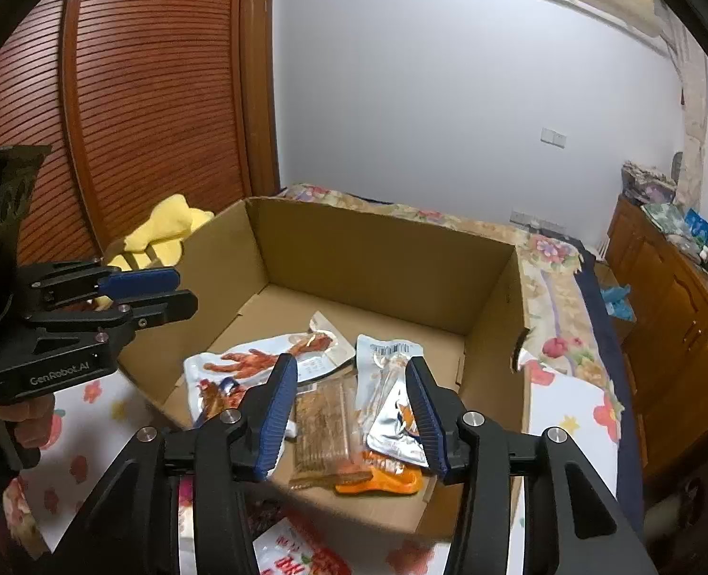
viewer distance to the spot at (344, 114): 175.1 cm
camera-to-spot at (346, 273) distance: 32.8 cm
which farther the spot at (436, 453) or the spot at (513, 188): the spot at (513, 188)
